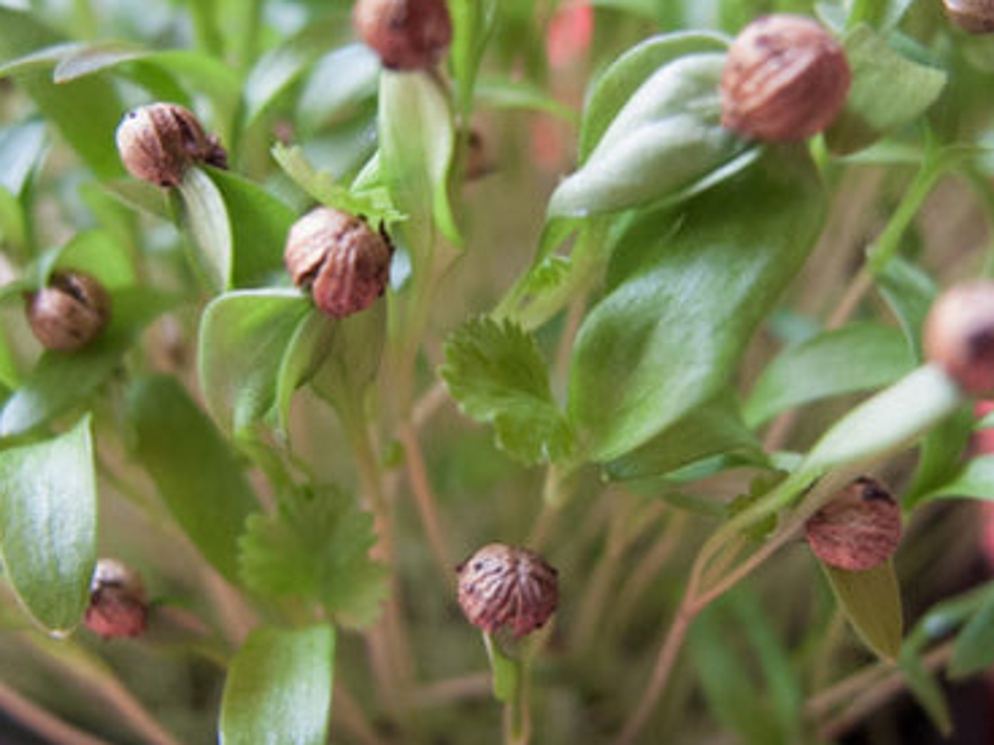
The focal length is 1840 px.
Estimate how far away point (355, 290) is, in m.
0.060
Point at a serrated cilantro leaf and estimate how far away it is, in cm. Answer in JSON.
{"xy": [314, 554], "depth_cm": 7.2}
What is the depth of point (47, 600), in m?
0.064
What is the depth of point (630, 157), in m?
0.059
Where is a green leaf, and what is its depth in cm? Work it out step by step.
Position in the image: (687, 303)
Edges: (582, 446), (803, 155)
Span in pixels = sqrt((803 - 582)**2 + (446 - 155)**2) = 365 px
True span ~ 1.2 cm
Depth = focal length * true span / span in pixels = 1840 * 1.2 / 365 = 6.0 cm
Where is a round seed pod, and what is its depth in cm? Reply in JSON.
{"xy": [784, 79], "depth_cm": 5.7}
